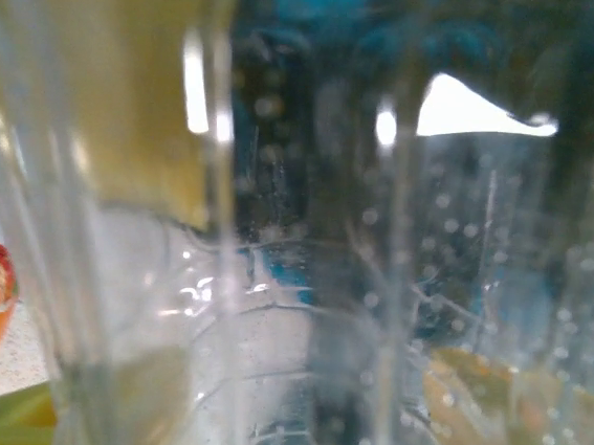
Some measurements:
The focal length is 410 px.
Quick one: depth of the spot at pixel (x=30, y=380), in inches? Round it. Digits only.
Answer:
13
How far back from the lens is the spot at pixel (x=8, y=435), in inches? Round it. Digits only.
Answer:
2
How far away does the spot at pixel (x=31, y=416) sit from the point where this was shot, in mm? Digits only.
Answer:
63
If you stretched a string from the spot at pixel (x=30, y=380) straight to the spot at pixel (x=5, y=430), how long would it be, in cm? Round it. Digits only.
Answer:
32
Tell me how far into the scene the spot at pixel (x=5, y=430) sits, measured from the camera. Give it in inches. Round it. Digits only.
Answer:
2
